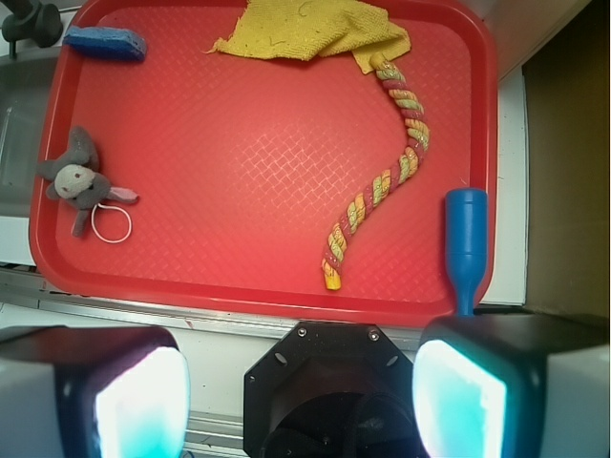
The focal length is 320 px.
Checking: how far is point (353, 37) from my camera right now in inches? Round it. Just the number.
11

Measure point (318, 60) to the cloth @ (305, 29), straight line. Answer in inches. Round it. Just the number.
1

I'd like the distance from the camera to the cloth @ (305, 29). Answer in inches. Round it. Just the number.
11

